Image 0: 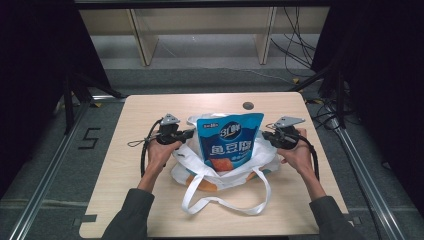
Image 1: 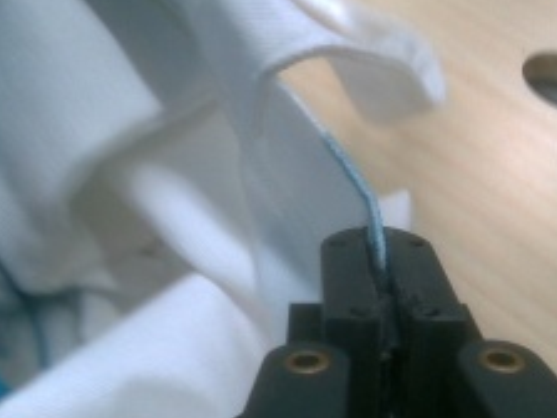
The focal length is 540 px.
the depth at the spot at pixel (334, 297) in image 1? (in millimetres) 82
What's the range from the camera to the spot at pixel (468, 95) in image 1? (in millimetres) 270
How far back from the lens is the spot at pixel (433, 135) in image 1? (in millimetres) 252
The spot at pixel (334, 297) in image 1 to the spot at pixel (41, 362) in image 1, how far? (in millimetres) 143
